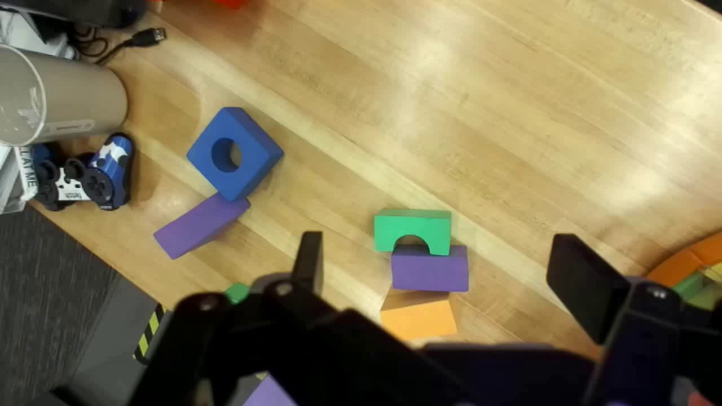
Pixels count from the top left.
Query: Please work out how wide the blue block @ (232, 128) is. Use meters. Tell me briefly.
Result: About 0.082 meters, judging by the image.
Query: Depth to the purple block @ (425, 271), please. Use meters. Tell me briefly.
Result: The camera is 0.425 meters from the purple block @ (425, 271).
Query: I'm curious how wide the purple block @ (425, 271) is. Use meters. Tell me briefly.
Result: Looks like 0.038 meters.
